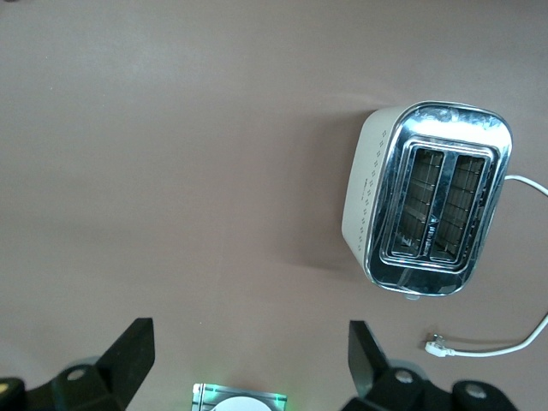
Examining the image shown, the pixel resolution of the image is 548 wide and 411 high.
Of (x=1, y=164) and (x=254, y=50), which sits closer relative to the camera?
(x=254, y=50)

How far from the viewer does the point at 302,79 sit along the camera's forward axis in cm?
54.9

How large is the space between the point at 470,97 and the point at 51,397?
652 millimetres

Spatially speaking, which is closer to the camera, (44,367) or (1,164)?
(1,164)

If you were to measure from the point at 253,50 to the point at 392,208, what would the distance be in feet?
1.11

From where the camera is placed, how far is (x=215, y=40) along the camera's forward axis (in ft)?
1.75

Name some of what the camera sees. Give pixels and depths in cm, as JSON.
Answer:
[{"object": "power plug", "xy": [437, 348], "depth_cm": 64.9}, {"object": "toaster", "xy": [432, 211], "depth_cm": 42.0}]

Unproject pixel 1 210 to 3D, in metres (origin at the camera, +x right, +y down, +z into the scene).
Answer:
(-0.501, 0.006, 0.598)

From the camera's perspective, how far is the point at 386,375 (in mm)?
106

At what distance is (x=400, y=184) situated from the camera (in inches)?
15.97

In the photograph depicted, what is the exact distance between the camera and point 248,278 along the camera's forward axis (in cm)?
63.2

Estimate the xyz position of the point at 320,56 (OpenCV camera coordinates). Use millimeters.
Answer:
(73, -247, 540)

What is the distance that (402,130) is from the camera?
0.39 meters

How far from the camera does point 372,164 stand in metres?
0.45

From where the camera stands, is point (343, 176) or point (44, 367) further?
point (44, 367)

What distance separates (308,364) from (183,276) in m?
0.31

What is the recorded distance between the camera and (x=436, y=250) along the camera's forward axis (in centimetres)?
45.0

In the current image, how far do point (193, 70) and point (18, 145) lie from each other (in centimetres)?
33.6
